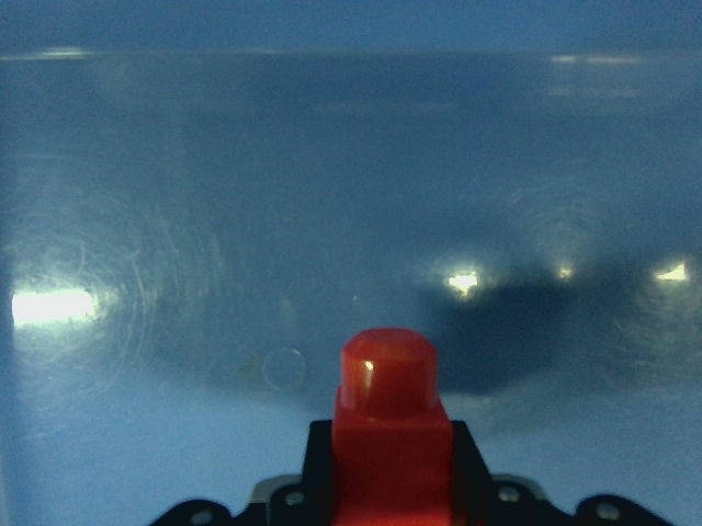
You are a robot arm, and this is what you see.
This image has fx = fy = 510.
Which one is more in the foreground, the surface at (105, 47) or the surface at (346, 478)?
Answer:
the surface at (346, 478)
Determine whether the surface at (200, 482) is positioned farther from the camera than the surface at (524, 24). (yes/no)
Answer:
yes
The surface at (346, 478) and the surface at (105, 47): distance in inches? Don't use digits.
Answer:
six inches
How distant is the surface at (200, 482) from the surface at (103, 155) in inches? Don't use digits.
Answer:
five inches
I want to know how far the surface at (103, 155) is from the camera. (in inches) Don't use digits.
Answer:
seven inches
what's the real distance the surface at (450, 126) to the surface at (327, 44)
(in inches) Don't use digits.
Answer:
two inches
